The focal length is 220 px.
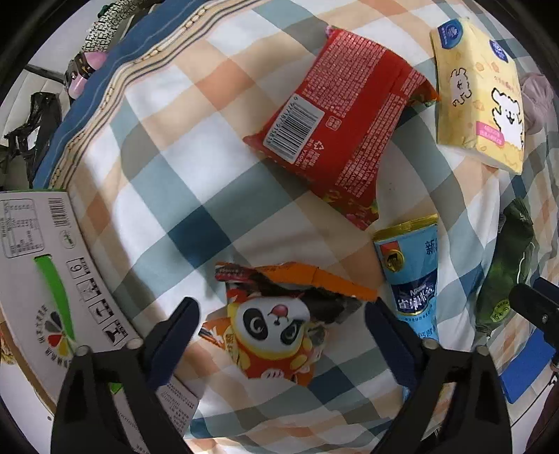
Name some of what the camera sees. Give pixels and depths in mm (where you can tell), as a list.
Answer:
- barcode [294, 128]: 82 mm
- printed white-and-brown cardboard box [45, 265]
- light blue tube-shaped sachet [412, 276]: 95 mm

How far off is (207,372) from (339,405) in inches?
3.88

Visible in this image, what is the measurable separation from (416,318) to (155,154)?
0.172 metres

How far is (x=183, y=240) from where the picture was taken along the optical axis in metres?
0.103

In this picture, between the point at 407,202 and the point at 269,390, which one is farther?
the point at 269,390

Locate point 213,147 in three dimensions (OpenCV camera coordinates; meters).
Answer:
(-0.034, -0.044, 0.095)

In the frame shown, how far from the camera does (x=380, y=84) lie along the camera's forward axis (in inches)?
2.57

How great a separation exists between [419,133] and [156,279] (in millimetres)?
166

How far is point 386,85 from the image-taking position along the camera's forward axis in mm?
65

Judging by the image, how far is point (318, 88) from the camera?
7.3 centimetres

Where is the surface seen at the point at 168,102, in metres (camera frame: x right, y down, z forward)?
(-0.064, -0.076, 0.092)

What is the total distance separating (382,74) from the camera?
0.207ft

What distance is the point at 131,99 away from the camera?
91mm

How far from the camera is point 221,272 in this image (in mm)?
95

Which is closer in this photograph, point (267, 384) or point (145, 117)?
point (145, 117)

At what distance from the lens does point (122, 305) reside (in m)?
0.114

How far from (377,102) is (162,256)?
13.0 cm

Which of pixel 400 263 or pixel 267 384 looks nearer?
pixel 400 263
